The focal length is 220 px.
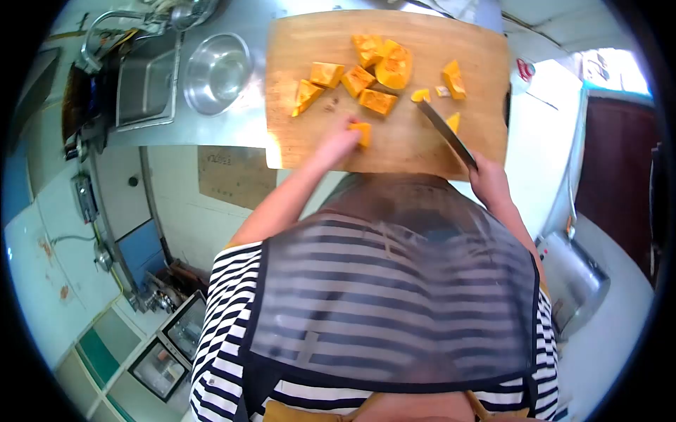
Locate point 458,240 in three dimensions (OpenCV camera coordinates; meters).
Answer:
(0.127, 0.042, 0.196)

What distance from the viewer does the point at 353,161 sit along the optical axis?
0.481 m

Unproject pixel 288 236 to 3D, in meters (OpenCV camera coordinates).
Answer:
(-0.044, 0.035, 0.199)

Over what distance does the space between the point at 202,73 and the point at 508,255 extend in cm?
75.2

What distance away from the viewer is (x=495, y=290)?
0.475 feet

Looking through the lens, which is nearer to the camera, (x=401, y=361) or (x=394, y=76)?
(x=401, y=361)

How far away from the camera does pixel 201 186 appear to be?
159.2 centimetres

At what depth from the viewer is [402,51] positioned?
347mm

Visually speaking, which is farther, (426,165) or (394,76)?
(426,165)

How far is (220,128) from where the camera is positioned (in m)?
0.539

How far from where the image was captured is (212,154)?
1428 mm

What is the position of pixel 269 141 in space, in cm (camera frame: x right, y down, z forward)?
(-16.3, -14.4, 51.6)

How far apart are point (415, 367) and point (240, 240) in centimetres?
28.8

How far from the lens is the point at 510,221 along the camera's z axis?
270 mm

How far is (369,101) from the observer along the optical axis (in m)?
0.400

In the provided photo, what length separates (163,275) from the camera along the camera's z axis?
166.9 centimetres

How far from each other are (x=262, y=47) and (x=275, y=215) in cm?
44.9

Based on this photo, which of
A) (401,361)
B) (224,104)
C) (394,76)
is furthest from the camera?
(224,104)

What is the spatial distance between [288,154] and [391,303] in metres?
0.445

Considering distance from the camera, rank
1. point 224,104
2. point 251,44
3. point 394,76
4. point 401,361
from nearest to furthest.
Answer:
point 401,361 → point 394,76 → point 251,44 → point 224,104

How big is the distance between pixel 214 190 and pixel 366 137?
1555 mm

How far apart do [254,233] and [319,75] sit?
1.119 feet

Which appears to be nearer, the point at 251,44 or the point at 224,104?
the point at 251,44
